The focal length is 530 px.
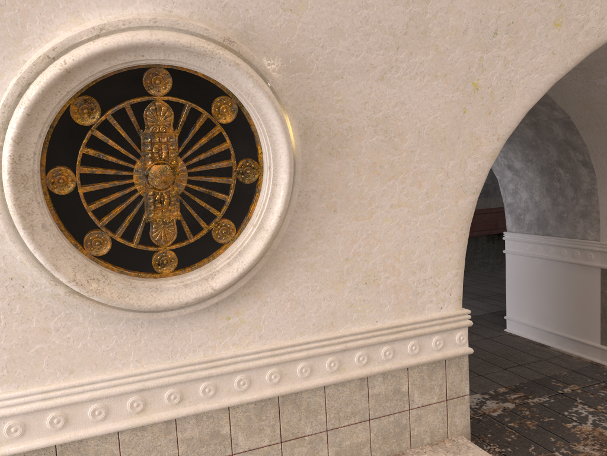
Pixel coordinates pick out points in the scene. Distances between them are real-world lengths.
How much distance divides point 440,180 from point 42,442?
2198 mm

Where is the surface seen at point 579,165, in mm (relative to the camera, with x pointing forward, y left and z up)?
(5219, -2739, 615)

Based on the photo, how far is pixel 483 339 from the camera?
6.23m

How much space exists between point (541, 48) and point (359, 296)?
153cm

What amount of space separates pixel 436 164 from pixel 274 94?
0.99m

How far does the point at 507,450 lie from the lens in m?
3.78

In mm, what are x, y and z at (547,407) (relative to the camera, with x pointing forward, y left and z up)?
(4404, -2044, -1502)

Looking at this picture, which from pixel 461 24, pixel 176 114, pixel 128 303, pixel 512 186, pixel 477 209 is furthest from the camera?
pixel 477 209

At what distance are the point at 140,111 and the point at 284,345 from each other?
1.32 metres

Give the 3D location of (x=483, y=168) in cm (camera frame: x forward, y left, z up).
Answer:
(282, -97, 32)

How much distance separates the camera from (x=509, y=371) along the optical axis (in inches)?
205

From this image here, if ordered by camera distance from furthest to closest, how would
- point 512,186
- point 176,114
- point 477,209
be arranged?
point 477,209, point 512,186, point 176,114

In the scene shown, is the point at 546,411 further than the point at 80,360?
Yes

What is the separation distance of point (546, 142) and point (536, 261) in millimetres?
1383

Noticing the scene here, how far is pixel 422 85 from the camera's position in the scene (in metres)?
2.46

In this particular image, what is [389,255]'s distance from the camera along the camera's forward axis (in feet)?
8.99

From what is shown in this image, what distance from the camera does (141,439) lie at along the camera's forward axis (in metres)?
2.36

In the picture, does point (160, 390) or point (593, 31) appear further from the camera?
point (593, 31)

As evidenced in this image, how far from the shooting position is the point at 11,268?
6.78 feet

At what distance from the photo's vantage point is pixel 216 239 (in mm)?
2336

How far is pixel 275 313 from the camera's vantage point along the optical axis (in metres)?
2.55

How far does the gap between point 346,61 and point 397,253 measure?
40.7 inches
